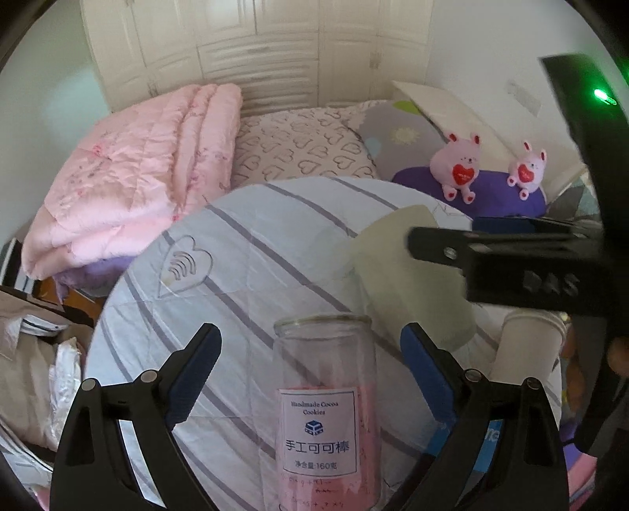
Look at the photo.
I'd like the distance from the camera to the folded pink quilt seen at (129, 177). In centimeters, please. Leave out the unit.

56.4

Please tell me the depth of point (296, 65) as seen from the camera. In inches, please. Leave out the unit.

49.3

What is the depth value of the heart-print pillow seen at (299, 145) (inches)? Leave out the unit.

39.7

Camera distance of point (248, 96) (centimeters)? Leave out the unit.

139.6

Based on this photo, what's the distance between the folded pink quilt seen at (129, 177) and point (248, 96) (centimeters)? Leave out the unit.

122.8

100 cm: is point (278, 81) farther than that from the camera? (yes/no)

yes

